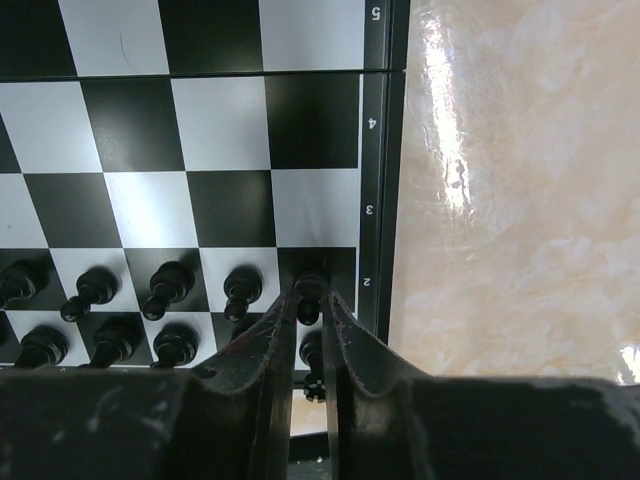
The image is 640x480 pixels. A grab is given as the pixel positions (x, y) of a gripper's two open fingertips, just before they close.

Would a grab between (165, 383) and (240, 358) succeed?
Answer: No

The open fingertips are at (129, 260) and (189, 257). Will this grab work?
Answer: No

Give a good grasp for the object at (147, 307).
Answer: [[142, 328], [200, 237]]

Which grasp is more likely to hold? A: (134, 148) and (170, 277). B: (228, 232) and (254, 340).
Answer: B

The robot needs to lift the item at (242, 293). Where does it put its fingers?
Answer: [[239, 255], [244, 321]]

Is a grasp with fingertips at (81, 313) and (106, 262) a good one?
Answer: Yes

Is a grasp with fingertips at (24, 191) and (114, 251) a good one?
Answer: No

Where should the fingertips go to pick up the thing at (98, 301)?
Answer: [[55, 261], [133, 317]]

